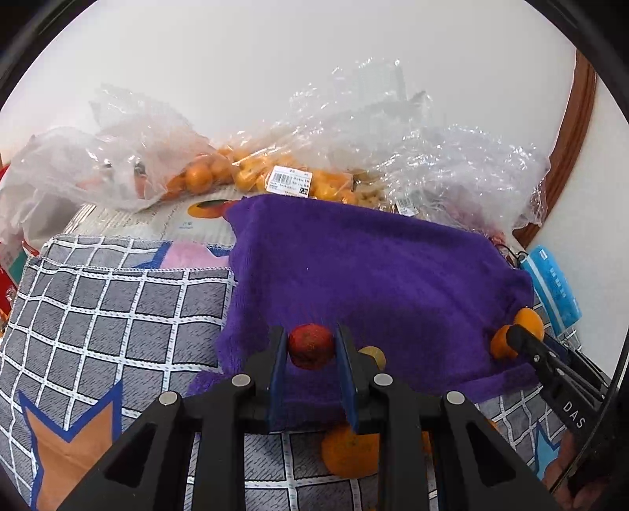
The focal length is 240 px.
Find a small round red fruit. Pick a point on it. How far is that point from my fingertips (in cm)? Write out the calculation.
Where the fingertips would meet: at (310, 336), depth ≈ 13.1 cm
Small round red fruit: at (311, 345), depth ≈ 11.0 cm
Forward = object depth - fingertip depth = 11.0 - 13.1 = -2.1 cm
Right of the fingertips ≈ 0.0 cm
Down from the fingertips ≈ -0.1 cm
Distance = sqrt(forward^2 + right^2 + down^2) = sqrt((-2.1)^2 + 0.0^2 + (-0.1)^2) = 2.1 cm
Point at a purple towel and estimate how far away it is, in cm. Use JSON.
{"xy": [374, 271], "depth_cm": 23.8}
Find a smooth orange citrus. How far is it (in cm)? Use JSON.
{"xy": [346, 452], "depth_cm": 10.4}
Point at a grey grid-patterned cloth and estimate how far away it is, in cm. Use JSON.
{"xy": [110, 315], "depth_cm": 14.8}
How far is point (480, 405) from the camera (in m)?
0.155
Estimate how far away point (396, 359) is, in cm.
17.6
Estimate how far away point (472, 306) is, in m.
0.230
